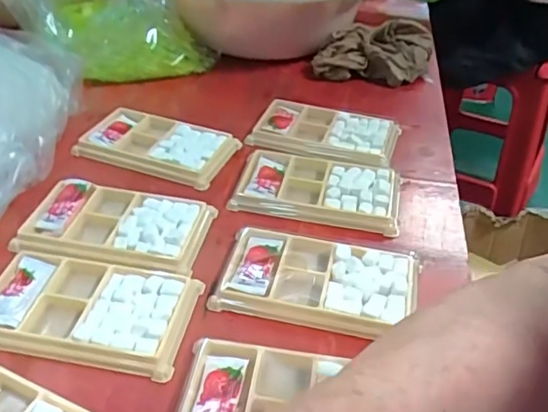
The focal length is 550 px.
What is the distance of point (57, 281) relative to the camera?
1.259 feet

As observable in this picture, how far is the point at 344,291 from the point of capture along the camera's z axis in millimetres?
374

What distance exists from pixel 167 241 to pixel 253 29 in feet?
1.100

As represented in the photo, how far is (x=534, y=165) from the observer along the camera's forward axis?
134.1cm

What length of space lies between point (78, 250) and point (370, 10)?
0.629 meters

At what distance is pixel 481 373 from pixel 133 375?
208mm

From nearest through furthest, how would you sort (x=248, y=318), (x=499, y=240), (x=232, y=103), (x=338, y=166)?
(x=248, y=318), (x=338, y=166), (x=232, y=103), (x=499, y=240)

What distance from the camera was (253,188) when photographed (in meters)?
0.457

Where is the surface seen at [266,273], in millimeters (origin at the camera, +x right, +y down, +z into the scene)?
(-5, 47, 384)

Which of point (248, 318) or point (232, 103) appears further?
point (232, 103)

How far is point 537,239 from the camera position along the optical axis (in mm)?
1088

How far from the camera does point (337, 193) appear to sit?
453 millimetres

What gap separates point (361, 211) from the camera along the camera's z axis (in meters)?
0.438

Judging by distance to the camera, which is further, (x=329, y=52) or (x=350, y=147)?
(x=329, y=52)

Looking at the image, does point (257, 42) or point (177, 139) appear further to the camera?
point (257, 42)

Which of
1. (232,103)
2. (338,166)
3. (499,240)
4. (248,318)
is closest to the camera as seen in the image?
(248,318)

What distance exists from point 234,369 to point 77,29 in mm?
442

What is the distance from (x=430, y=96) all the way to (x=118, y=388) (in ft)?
1.565

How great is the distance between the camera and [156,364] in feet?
1.078

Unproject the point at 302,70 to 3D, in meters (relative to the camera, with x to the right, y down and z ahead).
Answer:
(0.032, -0.156, 0.635)

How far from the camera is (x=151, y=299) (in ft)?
1.199

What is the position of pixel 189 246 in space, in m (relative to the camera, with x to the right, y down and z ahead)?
(-0.062, 0.030, 0.407)

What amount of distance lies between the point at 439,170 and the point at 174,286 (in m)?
0.275
